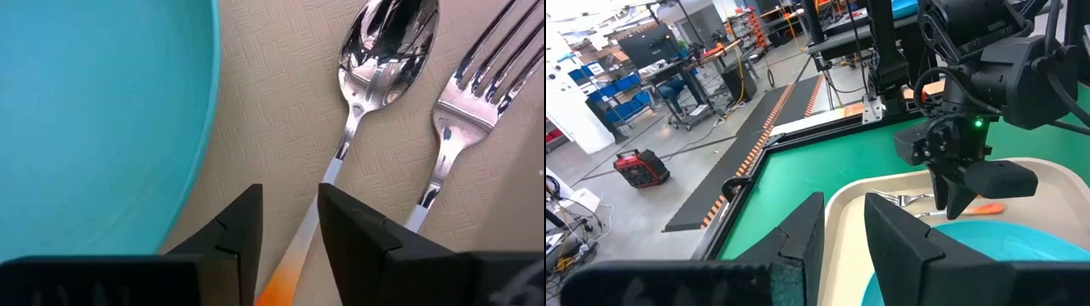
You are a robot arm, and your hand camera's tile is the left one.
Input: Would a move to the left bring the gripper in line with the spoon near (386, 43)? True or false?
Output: false
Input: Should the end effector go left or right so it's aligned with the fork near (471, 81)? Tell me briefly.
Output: Hmm, right.
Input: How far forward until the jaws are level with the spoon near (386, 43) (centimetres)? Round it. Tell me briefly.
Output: Around 3 centimeters to go.
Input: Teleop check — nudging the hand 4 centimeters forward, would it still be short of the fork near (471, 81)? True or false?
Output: false
